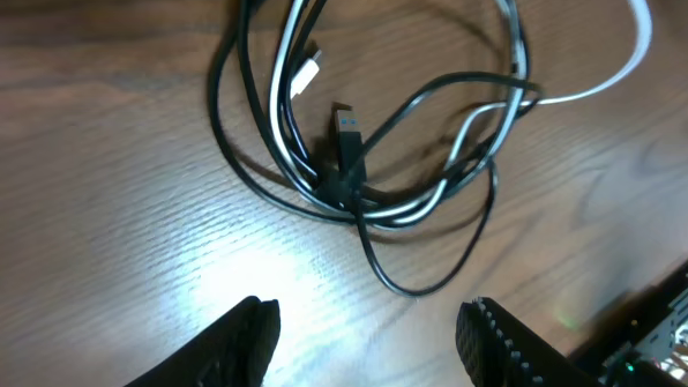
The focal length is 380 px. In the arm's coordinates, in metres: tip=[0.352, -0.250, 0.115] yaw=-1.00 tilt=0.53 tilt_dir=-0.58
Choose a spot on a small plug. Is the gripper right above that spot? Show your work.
Small plug: at (348, 123)
Where the gripper would land: (260, 199)
Error right in the picture ≈ 0.049 m
Error up in the picture ≈ 0.039 m
Picture right, in the arm's axes = (cos(yaw), sin(yaw)) = (cos(-1.00), sin(-1.00)) = (0.540, -0.841)
Picture up, in the arm's axes = (-sin(yaw), cos(yaw)) = (0.841, 0.540)
Move = error right × picture right + error up × picture up = 0.049 × (0.540, -0.841) + 0.039 × (0.841, 0.540) = (0.059, -0.020) m
Goal = tip + move = (0.352, -0.250) + (0.059, -0.020) = (0.411, -0.270) m
Length of the move = √(0.059² + (-0.020)²) = 0.062 m
Lined up (within 0.02 m)? 0.062 ≥ 0.02, so no
